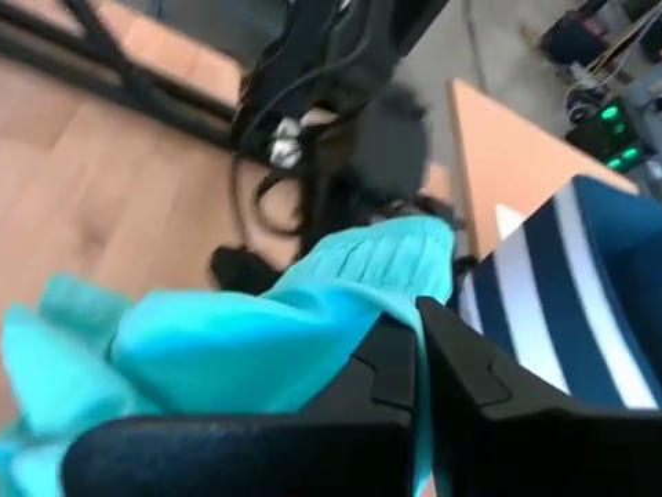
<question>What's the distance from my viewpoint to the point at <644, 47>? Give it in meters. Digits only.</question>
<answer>3.413</answer>
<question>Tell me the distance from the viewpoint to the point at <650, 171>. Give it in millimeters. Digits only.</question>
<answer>3118</answer>
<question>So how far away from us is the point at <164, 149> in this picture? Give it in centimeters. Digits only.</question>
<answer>60.7</answer>
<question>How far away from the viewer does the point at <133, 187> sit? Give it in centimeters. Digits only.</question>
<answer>56.0</answer>
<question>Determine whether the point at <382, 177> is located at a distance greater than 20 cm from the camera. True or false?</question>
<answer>true</answer>
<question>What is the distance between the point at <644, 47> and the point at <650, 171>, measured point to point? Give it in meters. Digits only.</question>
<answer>1.109</answer>
